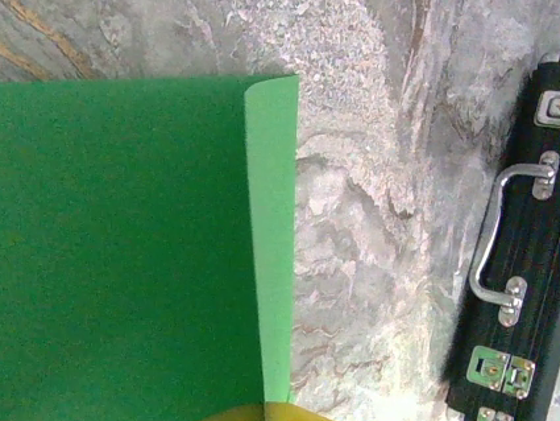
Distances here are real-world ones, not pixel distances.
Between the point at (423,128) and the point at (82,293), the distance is 197 mm.
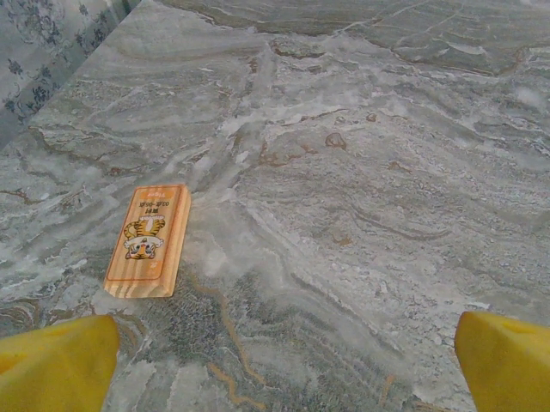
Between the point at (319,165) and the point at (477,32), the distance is 209 mm.
